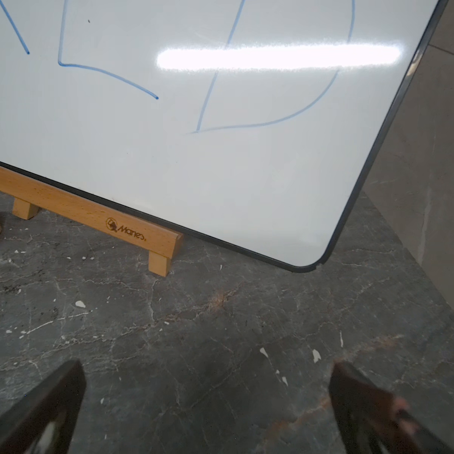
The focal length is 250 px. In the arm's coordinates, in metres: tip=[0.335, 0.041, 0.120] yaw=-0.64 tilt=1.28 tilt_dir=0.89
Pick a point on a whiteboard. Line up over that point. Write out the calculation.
Whiteboard: at (207, 114)
Where the gripper would land: (185, 434)
Error right in the picture ≈ -0.010 m, after correcting for the viewing angle (in raw pixels, the point is right of the landing spot)
Error up in the picture ≈ 0.164 m
Picture right, in the arm's axes = (cos(yaw), sin(yaw)) = (cos(-0.64), sin(-0.64)) = (0.802, -0.597)
Picture up, in the arm's axes = (-sin(yaw), cos(yaw)) = (0.597, 0.802)
Move = error right × picture right + error up × picture up = -0.010 × (0.802, -0.597) + 0.164 × (0.597, 0.802) = (0.090, 0.137) m
Goal = tip + move = (0.335, 0.041) + (0.090, 0.137) = (0.425, 0.178) m
Length of the move = √(0.090² + 0.137²) = 0.164 m
Lined up to begin with (within 0.02 m)? 0.164 ≥ 0.02, so no
